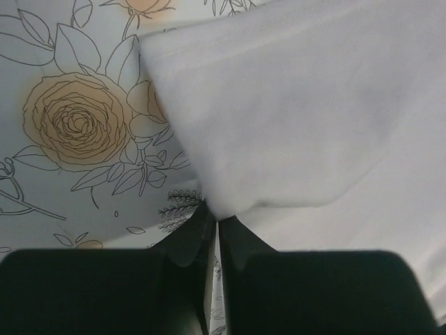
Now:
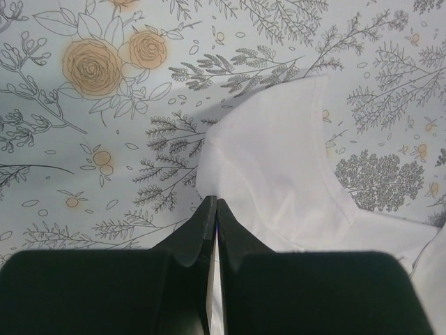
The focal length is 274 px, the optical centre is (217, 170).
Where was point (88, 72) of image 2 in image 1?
[71, 129]
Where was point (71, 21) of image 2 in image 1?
[42, 39]
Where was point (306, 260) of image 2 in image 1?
on the gripper
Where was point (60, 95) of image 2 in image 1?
[18, 167]
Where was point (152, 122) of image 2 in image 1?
[169, 198]
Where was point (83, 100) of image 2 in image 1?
[62, 173]
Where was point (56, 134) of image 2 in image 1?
[12, 224]
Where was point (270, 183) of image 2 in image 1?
hidden
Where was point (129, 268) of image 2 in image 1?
on the gripper
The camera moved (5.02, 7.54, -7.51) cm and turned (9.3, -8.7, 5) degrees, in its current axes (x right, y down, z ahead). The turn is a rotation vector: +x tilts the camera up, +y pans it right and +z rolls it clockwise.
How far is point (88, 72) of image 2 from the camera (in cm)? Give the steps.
In image 1: (71, 129)
Lens distortion: small
Without the rotation = (71, 129) rotated by (-9.3, 8.7, -5) degrees = (121, 185)
Parallax in y = 185 − 72 = 113 px
Pixels from centre = 185 − 170 = 15 px
Depth = (focal length × move down − pixels from centre × move ahead) / parallax = (274 × 7.54 − 15 × (-7.51)) / 113 = (2065.96 − (-112.65)) / 113 = 2178.61 / 113 = 19.3 cm
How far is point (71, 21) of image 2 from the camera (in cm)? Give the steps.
In image 1: (42, 39)
Lens distortion: small
Without the rotation = (42, 39) rotated by (-9.3, 8.7, -5) degrees = (96, 110)
Parallax in y = 110 − 21 = 89 px
Pixels from centre = 110 − 170 = -60 px
Depth = (focal length × move down − pixels from centre × move ahead) / parallax = (274 × 7.54 − (-60) × (-7.51)) / 89 = (2065.96 − 450.6) / 89 = 1615.36 / 89 = 18.2 cm
